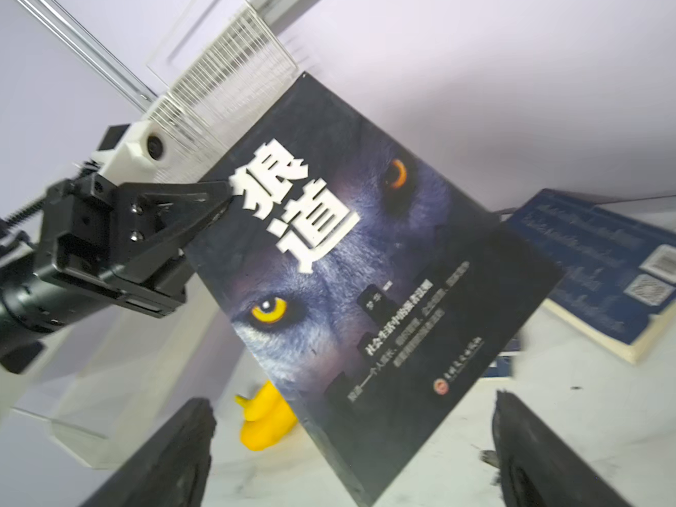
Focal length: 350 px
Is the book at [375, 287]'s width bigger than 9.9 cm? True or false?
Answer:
True
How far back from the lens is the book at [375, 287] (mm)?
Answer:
Somewhere near 197 mm.
